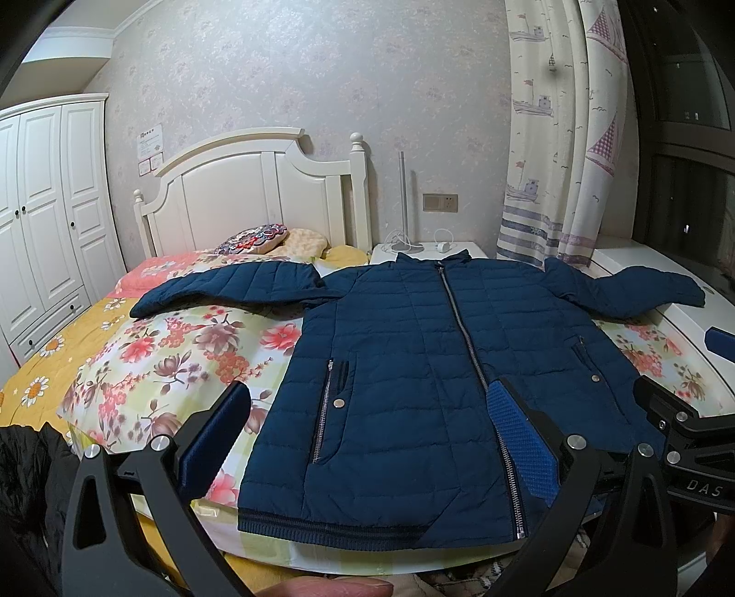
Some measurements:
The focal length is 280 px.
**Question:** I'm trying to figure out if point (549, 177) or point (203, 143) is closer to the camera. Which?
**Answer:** point (549, 177)

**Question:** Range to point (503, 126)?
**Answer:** 42.8 in

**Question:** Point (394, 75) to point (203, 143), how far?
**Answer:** 41.6 in

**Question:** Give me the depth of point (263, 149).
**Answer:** 47.3 in

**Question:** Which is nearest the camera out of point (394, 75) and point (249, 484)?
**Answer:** point (249, 484)

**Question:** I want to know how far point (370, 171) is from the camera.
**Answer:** 50.2 in

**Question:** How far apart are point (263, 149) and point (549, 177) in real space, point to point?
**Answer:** 51.4 in

